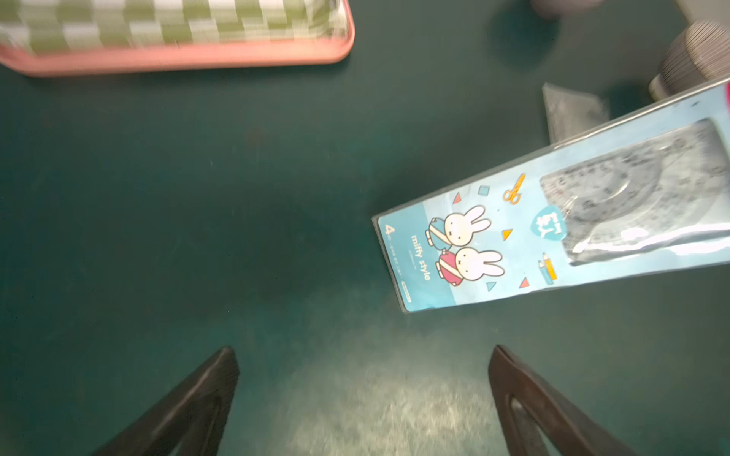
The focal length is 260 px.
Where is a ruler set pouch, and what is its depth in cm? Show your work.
Pixel: (612, 205)
Edges: (550, 146), (594, 281)
Apparent size = √((594 - 550)² + (281 - 146)²) = 142 px
Actual size ≈ 7.8 cm
Depth = focal length × actual size / apparent size = 260 × 7.8 / 142 = 14.3 cm
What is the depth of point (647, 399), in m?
0.243
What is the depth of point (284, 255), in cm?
21.5
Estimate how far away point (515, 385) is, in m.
0.082
